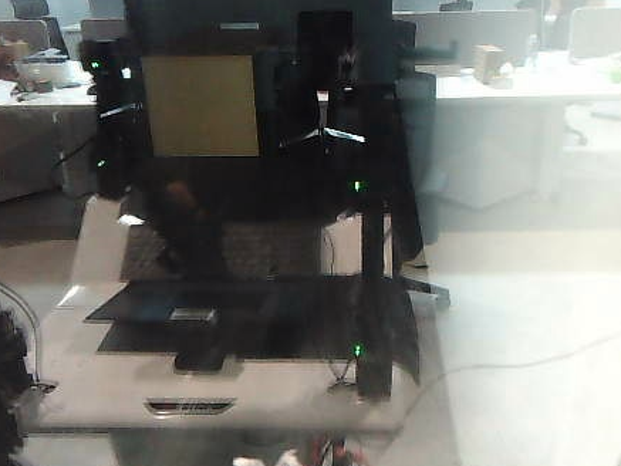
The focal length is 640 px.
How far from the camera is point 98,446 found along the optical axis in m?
1.040

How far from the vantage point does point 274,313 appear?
1229 mm

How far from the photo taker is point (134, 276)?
4.763 ft

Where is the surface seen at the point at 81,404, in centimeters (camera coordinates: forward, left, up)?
(109.1, 37.6, -28.1)

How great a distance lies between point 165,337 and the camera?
1.215 meters

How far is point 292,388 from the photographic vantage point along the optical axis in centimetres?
110.0

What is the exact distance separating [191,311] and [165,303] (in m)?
0.188

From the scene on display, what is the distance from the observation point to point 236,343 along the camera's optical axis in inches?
46.64

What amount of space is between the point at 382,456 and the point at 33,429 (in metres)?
0.556

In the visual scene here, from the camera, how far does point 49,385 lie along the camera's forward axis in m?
1.136

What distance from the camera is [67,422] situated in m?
1.055

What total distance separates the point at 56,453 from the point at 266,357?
1.218 ft

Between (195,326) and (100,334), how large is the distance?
0.253m

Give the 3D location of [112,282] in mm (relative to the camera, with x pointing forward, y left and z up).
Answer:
(1447, 435, -107)

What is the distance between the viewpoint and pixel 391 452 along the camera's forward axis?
3.286 ft

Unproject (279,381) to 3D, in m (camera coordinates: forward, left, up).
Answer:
(1.121, 0.053, -0.255)
